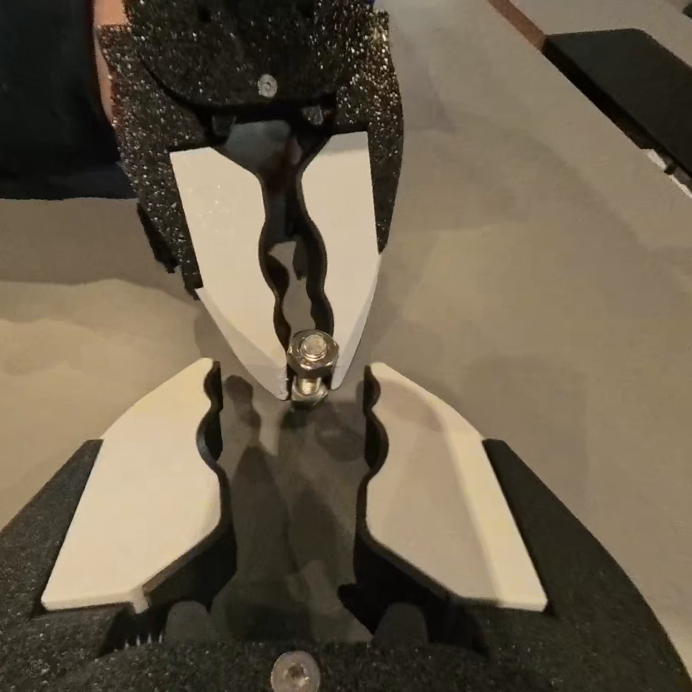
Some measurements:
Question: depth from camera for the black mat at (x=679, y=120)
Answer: approx. 34.9 centimeters

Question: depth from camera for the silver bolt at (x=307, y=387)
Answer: approx. 15.6 centimeters

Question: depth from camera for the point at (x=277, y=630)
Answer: approx. 12.2 centimeters

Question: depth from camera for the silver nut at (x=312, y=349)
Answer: approx. 14.4 centimeters

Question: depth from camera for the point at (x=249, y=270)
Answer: approx. 14.2 centimeters

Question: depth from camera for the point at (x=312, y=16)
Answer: approx. 13.5 centimeters

